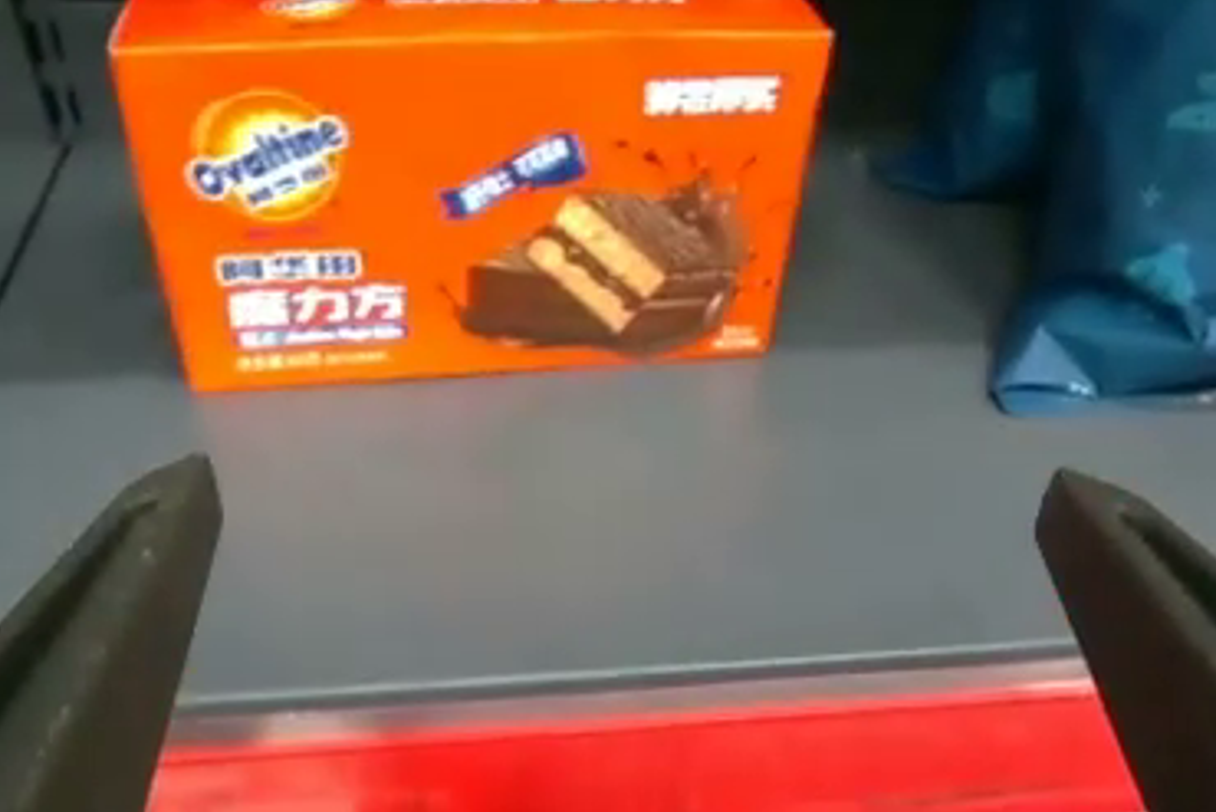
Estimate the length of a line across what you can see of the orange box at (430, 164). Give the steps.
Actual size ≈ 17.8 cm
Edge pixels: (133, 164), (806, 164)
Apparent size = 806 - 133 = 673 px
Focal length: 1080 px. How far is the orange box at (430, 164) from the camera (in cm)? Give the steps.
Distance = focal length · actual size / apparent size = 1080 · 17.8 / 673 = 28.6 cm
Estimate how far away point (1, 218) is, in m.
0.386
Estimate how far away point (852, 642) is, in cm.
26.2
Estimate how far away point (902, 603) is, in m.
0.273
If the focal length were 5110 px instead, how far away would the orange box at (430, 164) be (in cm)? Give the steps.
Distance = focal length · actual size / apparent size = 5110 · 17.8 / 673 = 135.2 cm
